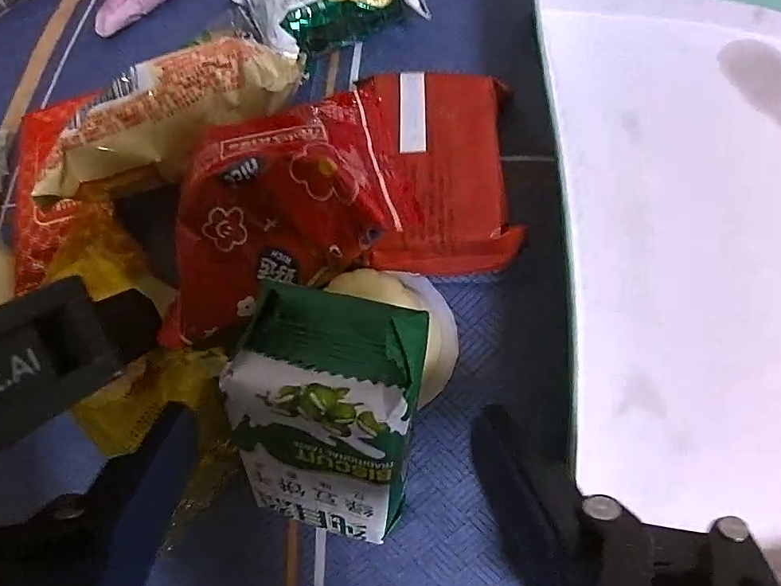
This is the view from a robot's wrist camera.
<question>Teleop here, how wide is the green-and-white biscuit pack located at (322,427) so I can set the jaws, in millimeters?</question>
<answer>42 mm</answer>
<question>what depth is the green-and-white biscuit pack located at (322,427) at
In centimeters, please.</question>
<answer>10.0 cm</answer>
